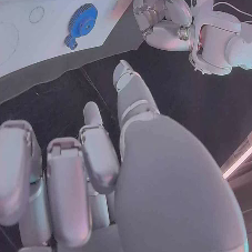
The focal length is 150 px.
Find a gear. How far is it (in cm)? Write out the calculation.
Location: (82, 19)
Edges: (66, 46), (93, 6)
Size in the image = √((93 - 66)² + (46 - 6)²) = 48 px
Real size ≈ 7.9 cm
Depth = focal length · real size / size in the image = 150 · 7.9 / 48 = 24.7 cm
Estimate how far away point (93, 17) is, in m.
0.243
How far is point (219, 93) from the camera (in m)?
1.042
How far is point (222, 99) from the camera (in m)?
1.054
